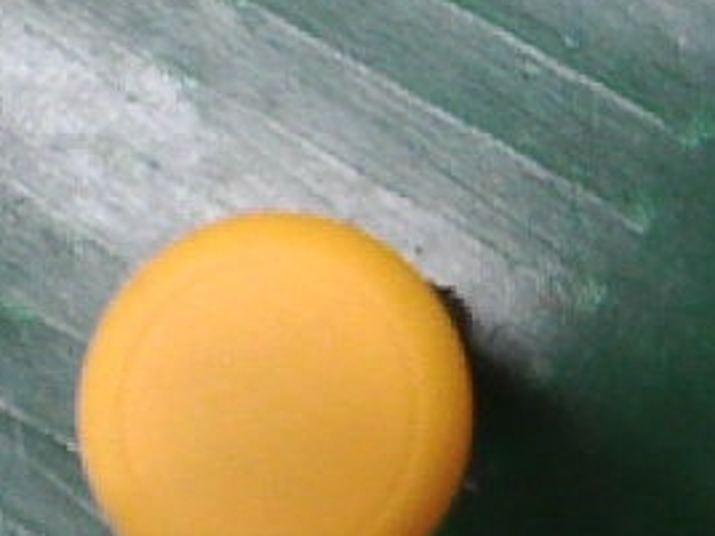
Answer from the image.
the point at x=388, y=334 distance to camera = 12.2 cm
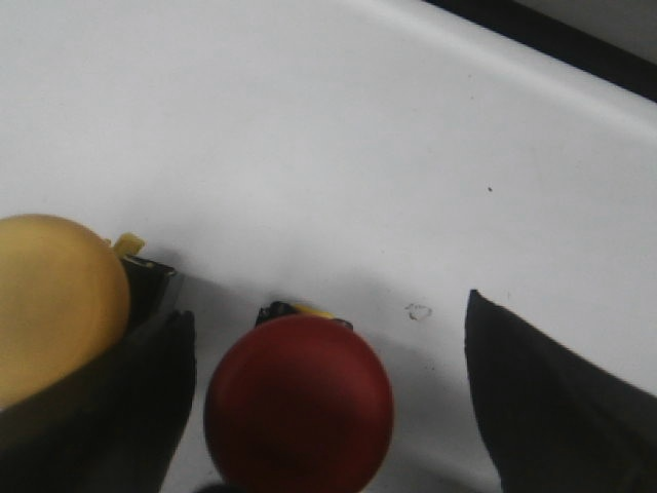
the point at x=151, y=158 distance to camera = 18.3 cm
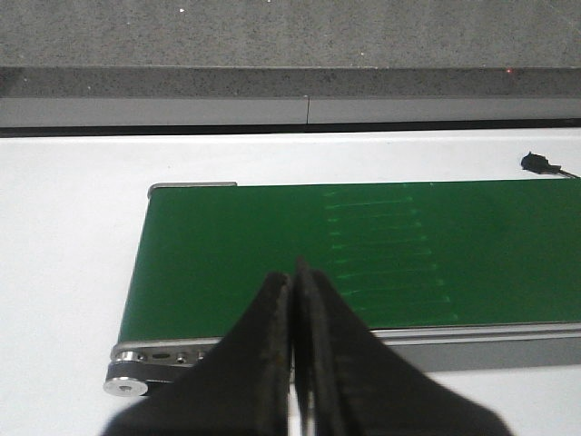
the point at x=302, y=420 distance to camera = 10.3 cm
